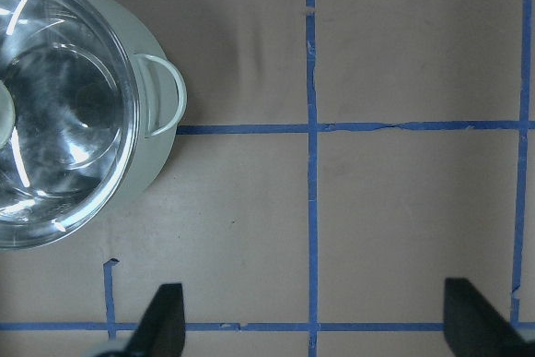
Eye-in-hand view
Q1. how much further forward from the fingertips to the lid seen at (61, 105)
I need it in centimeters. Number only.
A1. 29.7

Q2. Determine the lateral and vertical displacement of the end effector required to align it with the lid seen at (61, 105) in the gripper frame. I need it in centimeters. Number only. Count right and down as positive.
A2. (-24.2, -5.7)

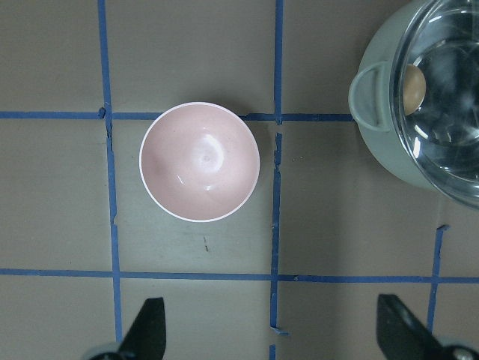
Q3. how much further forward from the fingertips to the round pink bowl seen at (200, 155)
I need it in centimeters. Number only.
A3. 33.6

Q4. Determine the lateral and vertical displacement of the end effector required to align it with the round pink bowl in the gripper frame. I need it in centimeters. Number only. Positive means right and down.
A4. (-7.3, -5.6)

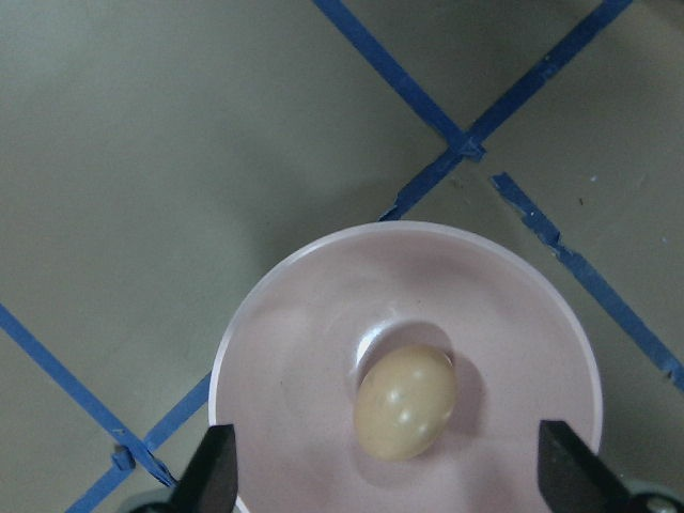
Q5. how much further forward from the fingertips to the round pink bowl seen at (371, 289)
I need it in centimeters. Number only.
A5. 8.6

Q6. Determine the lateral and vertical displacement of the end effector required to align it with the round pink bowl in the gripper frame. I need it in centimeters. Number only. Count right and down as positive.
A6. (+0.0, -3.3)

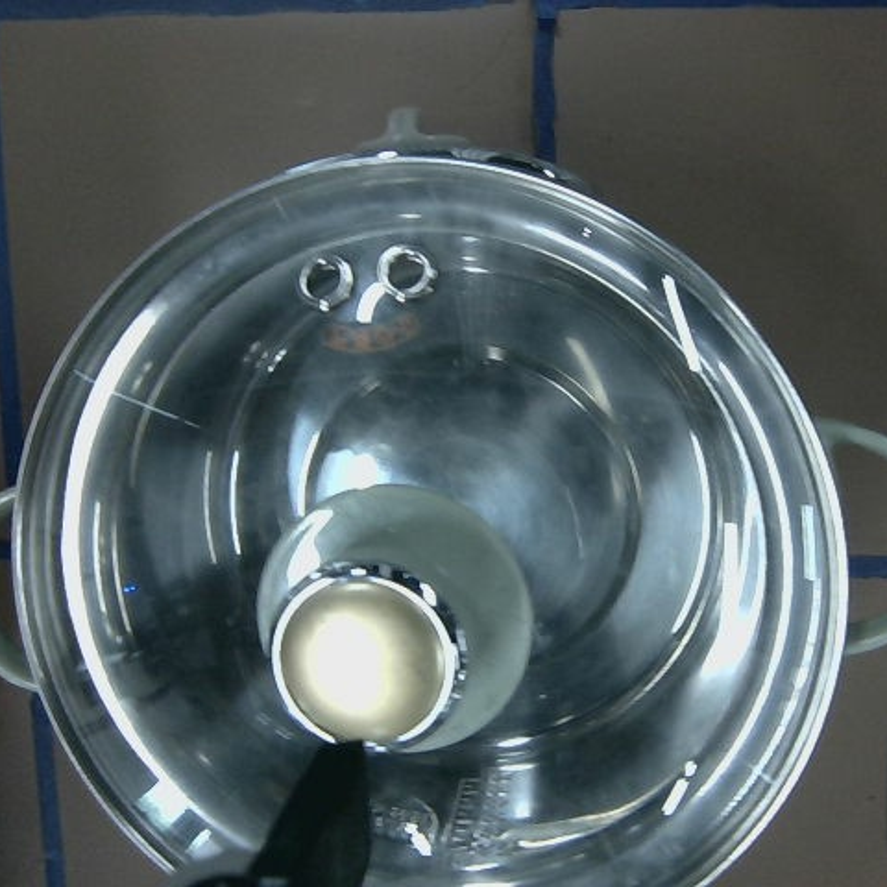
Q7. how much further forward from the fingertips to the lid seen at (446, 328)
I need it in centimeters. Number only.
A7. 17.2

Q8. Determine the lateral and vertical displacement of the end effector required to align it with the lid in the gripper frame. I need it in centimeters. Number only. Positive means right and down.
A8. (-5.4, -8.3)

